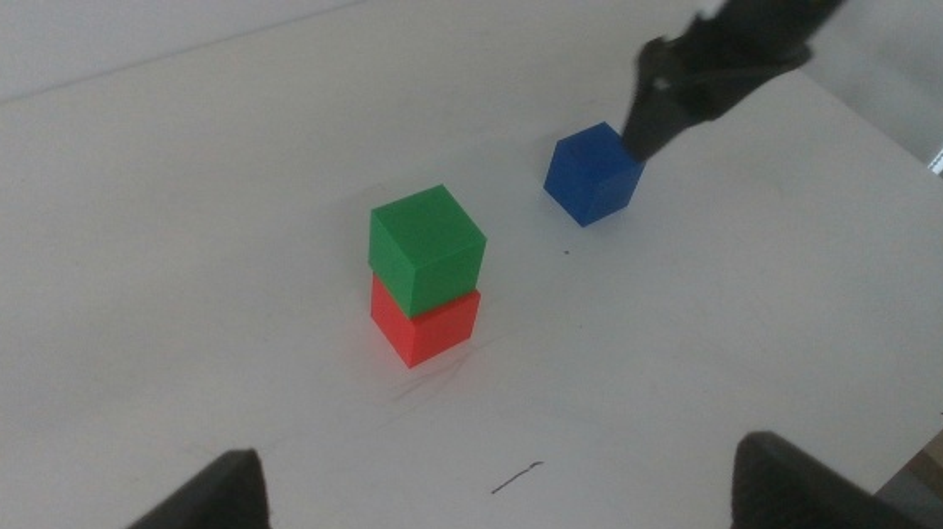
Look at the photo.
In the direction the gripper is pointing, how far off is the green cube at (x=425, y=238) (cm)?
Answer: About 32.7 cm
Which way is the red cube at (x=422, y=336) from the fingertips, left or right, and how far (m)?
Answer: Left: 0.041 m
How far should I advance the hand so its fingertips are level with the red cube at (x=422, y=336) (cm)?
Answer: About 35.4 cm
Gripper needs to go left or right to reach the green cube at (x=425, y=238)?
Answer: Left
